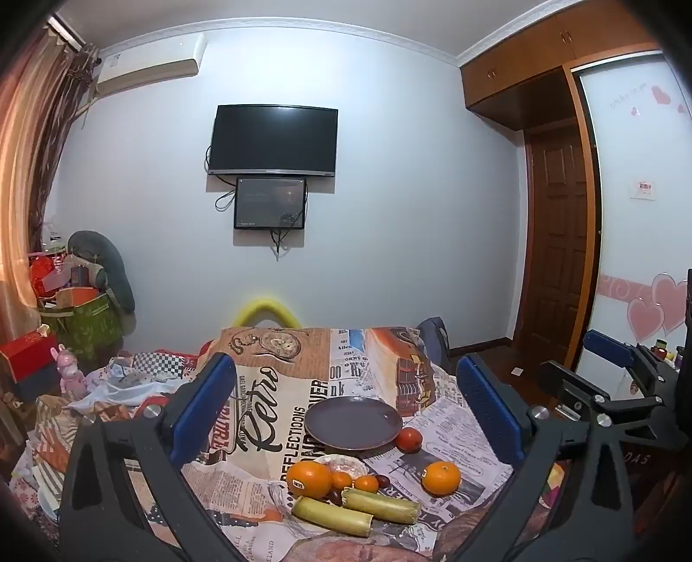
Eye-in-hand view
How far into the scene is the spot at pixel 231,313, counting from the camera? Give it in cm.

146.1 cm or so.

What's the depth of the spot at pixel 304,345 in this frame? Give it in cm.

Looks like 79.8 cm.

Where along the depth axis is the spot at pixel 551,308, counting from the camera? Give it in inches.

Around 66.3 in.

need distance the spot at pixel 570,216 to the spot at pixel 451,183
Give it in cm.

Around 102.6 cm.

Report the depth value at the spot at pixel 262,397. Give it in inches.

Approximately 20.7 in.

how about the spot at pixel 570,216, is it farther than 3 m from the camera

no

